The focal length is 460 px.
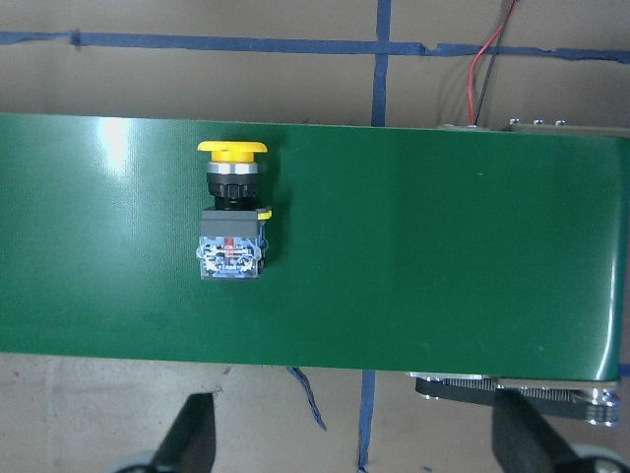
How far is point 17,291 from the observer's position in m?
0.289

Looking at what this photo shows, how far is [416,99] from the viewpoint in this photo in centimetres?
34.9

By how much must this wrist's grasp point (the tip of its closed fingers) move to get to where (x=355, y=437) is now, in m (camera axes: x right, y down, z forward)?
(0.019, 0.101, 0.202)

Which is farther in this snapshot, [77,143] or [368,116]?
[368,116]

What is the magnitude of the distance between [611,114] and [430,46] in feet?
0.485

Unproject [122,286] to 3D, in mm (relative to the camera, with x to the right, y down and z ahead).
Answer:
(-122, 31, 288)

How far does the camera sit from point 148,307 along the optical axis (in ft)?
0.944

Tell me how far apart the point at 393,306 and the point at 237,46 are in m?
0.227

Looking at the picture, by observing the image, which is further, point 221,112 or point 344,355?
point 221,112

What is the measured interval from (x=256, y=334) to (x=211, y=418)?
0.145 meters

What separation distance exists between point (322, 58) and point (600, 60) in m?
0.212

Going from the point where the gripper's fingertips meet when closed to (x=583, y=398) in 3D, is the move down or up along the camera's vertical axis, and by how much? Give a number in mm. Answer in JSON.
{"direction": "down", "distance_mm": 44}

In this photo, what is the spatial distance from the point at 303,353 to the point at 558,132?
207 millimetres

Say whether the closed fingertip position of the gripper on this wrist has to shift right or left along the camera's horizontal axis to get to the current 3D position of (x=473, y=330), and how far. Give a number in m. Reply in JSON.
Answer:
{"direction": "right", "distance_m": 0.086}

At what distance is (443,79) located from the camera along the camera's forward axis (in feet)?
1.142

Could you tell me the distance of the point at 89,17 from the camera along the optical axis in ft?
1.149

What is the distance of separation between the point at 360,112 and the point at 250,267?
0.159m

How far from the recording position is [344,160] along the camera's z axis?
0.929ft

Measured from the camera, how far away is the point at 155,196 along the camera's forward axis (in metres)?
0.287

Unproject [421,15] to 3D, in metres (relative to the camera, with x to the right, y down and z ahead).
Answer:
(0.079, -0.168, 0.347)

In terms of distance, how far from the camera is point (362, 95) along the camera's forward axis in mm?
350

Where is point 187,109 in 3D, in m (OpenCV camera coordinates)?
(-0.100, -0.097, 0.352)

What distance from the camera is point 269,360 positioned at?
0.938 feet

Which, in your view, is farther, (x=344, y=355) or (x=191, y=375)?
(x=191, y=375)

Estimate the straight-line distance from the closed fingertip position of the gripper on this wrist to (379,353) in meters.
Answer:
0.129
